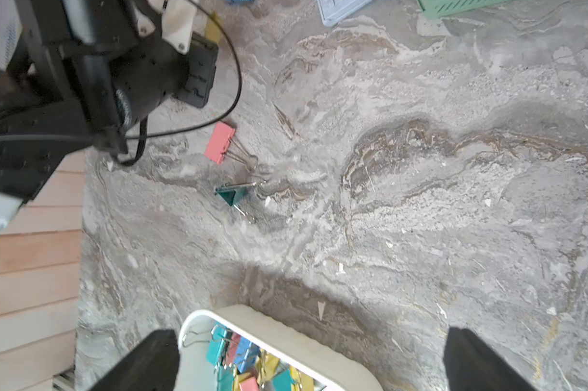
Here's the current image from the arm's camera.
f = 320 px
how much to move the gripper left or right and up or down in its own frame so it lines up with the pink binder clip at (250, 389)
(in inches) left by 2.8 in; down by 11.2 in
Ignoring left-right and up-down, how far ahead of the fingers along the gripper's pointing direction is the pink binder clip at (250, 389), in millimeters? roughly 153 mm
